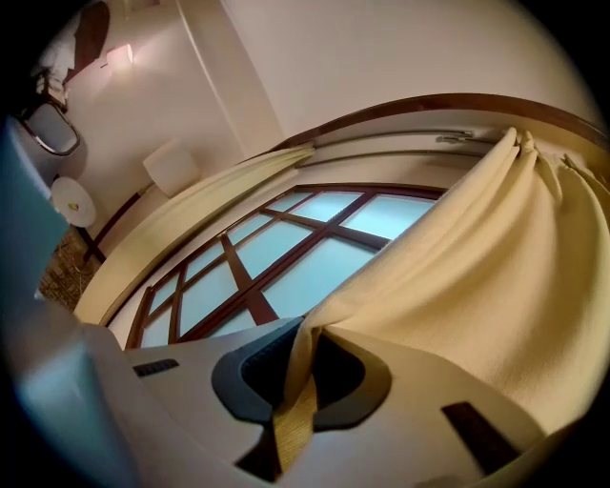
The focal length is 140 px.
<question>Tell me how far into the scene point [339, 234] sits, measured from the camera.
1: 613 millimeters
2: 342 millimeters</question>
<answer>2</answer>
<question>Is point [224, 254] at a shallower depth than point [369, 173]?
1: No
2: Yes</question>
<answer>2</answer>
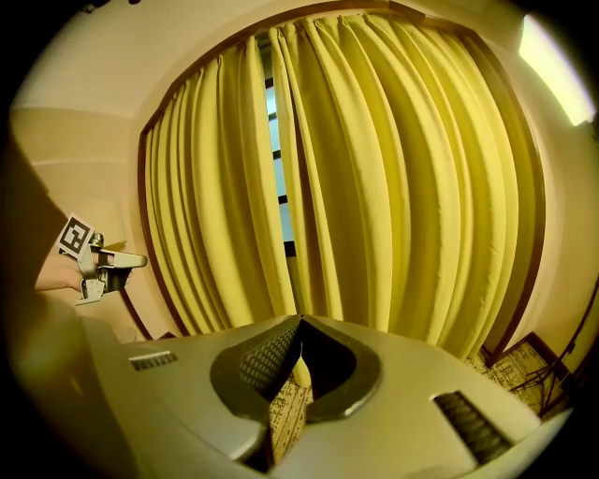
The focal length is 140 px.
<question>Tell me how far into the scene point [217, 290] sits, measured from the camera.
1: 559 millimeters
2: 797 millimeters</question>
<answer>2</answer>
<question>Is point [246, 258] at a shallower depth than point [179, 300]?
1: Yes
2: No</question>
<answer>1</answer>
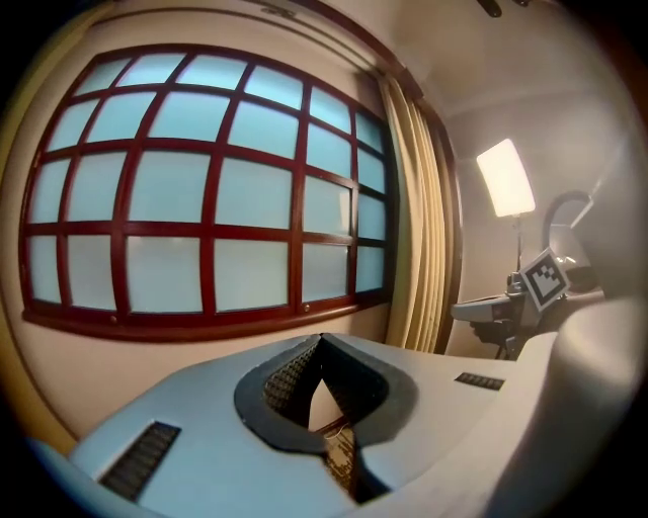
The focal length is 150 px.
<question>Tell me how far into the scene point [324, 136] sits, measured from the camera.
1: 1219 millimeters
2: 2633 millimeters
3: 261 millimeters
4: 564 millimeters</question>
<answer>4</answer>
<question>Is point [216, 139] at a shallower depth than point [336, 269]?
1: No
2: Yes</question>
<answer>2</answer>
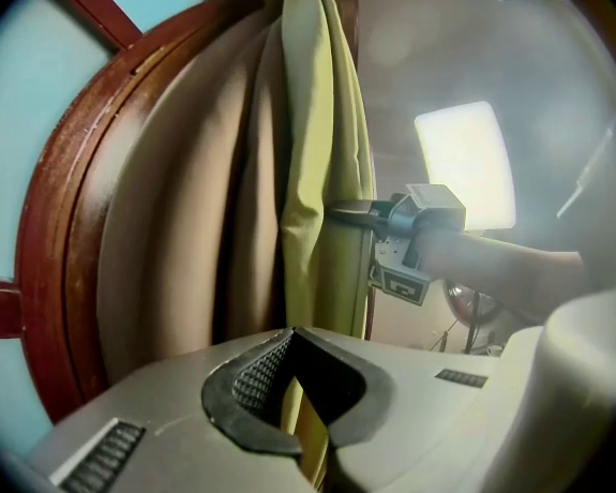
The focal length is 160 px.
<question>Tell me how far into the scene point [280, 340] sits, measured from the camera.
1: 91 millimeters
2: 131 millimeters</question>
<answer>1</answer>
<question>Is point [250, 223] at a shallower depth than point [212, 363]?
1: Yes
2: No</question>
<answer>2</answer>
